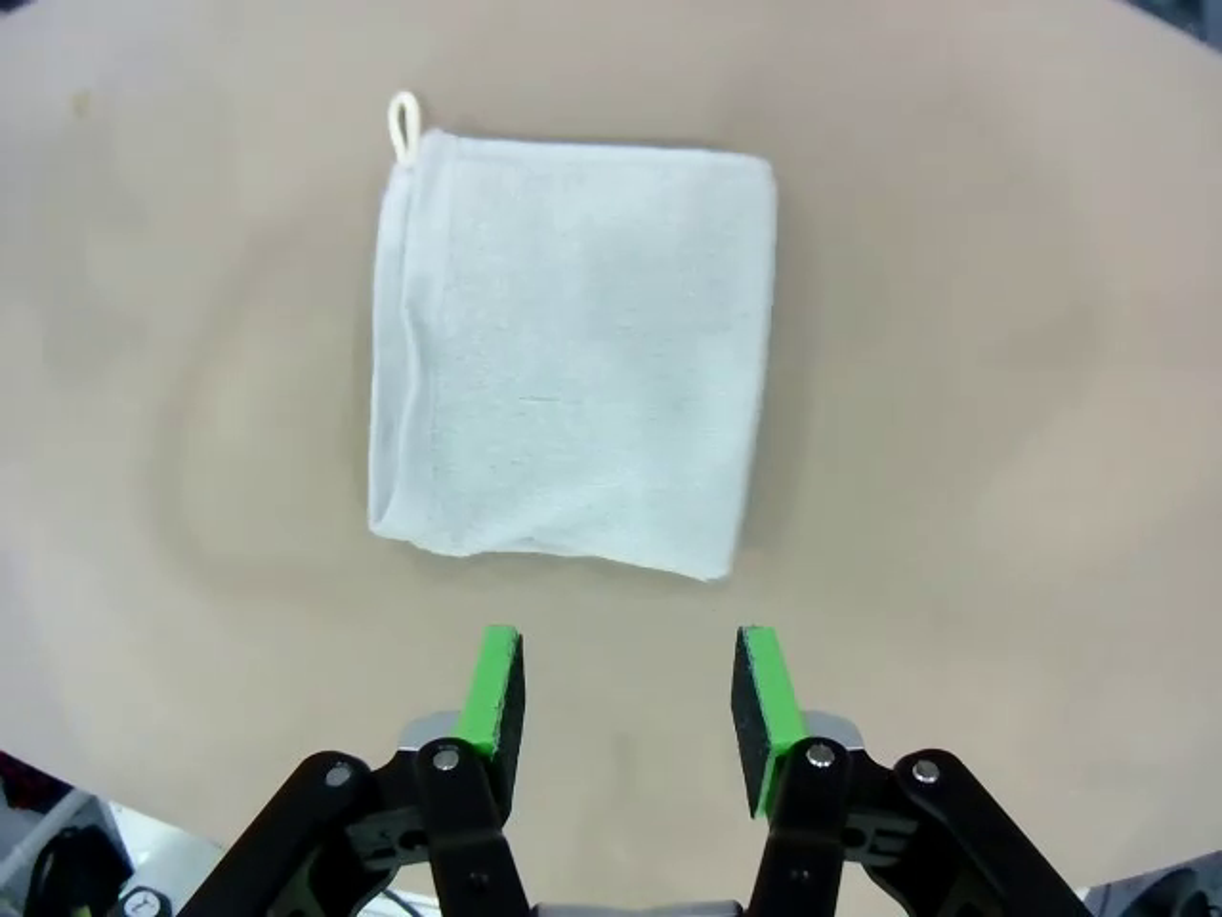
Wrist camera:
breadth of the towel (millimeters)	182
